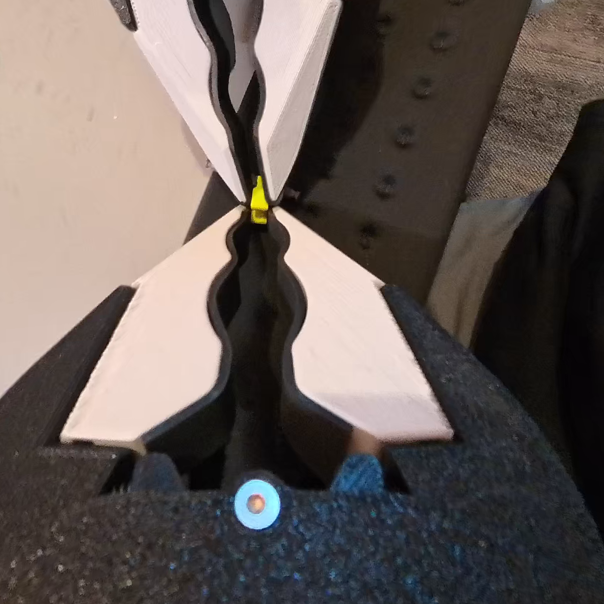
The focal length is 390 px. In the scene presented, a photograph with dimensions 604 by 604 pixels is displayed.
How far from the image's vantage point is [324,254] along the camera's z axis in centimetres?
10.7

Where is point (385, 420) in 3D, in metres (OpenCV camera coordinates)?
(0.013, 0.018, 0.070)

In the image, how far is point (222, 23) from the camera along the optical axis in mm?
131

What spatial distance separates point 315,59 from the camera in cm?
10.9

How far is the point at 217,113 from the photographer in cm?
11.8

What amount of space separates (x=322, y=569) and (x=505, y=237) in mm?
332

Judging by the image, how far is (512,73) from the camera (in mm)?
953

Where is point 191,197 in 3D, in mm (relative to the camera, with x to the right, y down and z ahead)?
(-54, -52, 179)

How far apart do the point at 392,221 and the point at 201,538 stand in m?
0.126

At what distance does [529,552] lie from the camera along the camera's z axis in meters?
0.058

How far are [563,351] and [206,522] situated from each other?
0.785 ft

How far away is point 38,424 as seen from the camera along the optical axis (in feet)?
0.211

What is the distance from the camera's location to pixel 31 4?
18.9 cm

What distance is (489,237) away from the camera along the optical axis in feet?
1.088

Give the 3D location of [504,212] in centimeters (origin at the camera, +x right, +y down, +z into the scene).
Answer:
(17.1, -8.3, 35.0)
